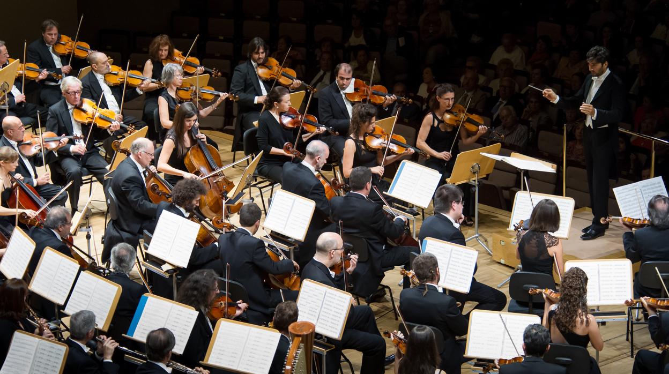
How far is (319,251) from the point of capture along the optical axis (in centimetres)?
1003

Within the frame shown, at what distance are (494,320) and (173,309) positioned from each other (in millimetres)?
1879

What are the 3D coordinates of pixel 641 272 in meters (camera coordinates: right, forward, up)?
(2.10, 10.55, -0.58)

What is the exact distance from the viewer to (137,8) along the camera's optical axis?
24031mm

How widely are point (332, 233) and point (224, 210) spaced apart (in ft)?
9.10

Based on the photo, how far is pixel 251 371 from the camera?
8352mm

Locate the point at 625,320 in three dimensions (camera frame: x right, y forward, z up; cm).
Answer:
(188, 994, -86)

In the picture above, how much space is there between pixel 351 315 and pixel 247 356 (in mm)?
1483

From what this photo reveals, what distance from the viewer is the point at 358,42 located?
2109 cm

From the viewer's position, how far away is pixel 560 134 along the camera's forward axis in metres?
16.0

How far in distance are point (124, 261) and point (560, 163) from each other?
21.3 feet

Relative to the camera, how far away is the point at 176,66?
15.2 m

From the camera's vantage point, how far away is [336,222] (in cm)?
1159

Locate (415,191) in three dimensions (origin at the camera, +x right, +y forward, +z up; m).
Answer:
(0.65, 12.37, -0.04)

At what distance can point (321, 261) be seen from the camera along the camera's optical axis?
10.1 meters

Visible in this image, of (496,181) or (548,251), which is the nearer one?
(548,251)

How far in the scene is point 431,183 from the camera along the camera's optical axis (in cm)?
1233

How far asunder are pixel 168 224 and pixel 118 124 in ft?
15.6

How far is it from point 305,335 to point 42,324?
89.4 inches

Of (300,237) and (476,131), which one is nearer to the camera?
(300,237)

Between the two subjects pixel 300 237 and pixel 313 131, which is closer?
pixel 300 237

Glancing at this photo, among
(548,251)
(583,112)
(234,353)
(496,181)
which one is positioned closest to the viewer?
(234,353)

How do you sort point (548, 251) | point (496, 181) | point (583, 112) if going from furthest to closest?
point (496, 181), point (583, 112), point (548, 251)
